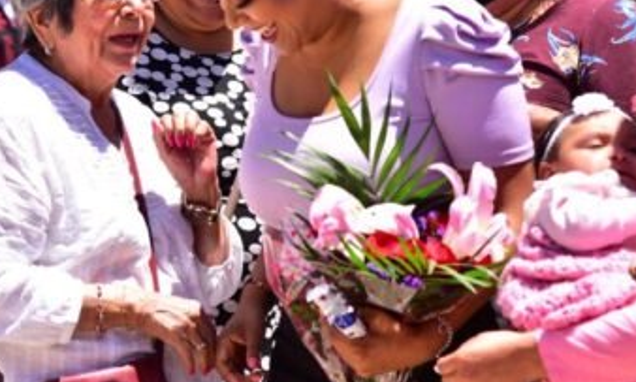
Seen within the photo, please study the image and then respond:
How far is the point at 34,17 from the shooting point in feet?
15.7

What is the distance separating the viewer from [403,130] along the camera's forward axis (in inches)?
157

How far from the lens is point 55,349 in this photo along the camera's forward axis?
465 centimetres

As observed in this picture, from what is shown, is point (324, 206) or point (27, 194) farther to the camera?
point (27, 194)

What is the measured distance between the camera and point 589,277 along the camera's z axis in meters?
3.60

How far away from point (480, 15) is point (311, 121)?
38 centimetres

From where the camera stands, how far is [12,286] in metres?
4.51

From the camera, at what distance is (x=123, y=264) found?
474cm

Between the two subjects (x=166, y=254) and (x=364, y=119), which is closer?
(x=364, y=119)

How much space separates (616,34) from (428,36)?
1245 millimetres

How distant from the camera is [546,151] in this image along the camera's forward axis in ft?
13.3

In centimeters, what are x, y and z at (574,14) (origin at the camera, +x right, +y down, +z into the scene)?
(63, -43, 523)

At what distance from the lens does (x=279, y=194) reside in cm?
415

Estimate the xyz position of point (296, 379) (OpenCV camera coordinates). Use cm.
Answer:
(-4, 38, 432)

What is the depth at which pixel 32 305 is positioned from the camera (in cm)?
451

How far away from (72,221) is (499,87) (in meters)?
1.11

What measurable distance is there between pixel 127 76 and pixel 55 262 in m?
0.78

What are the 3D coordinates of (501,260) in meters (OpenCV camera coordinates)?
(0.32, 0.12, 3.80)

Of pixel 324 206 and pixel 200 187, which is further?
pixel 200 187

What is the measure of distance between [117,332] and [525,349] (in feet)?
4.20

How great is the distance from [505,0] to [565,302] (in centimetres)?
184
